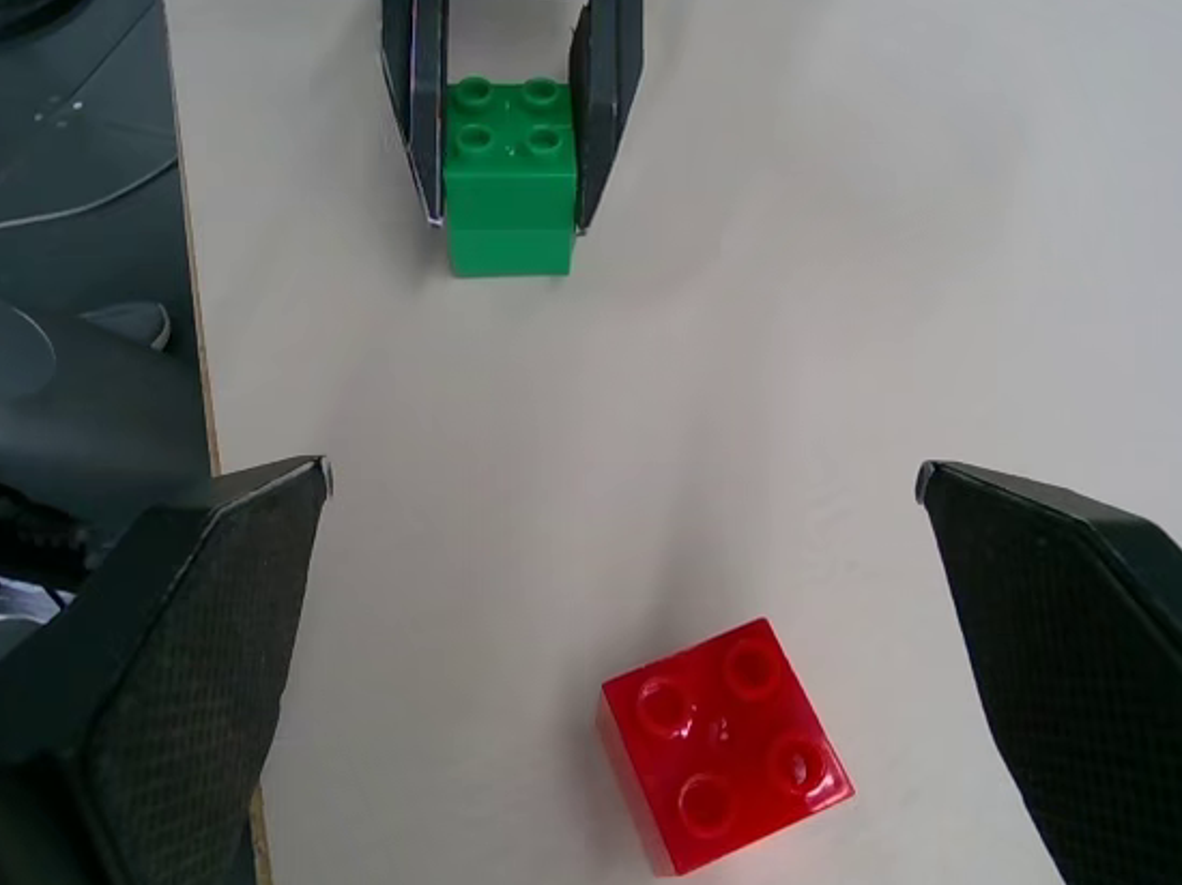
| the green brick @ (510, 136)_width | 1 inch. |
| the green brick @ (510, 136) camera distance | 7 inches. |
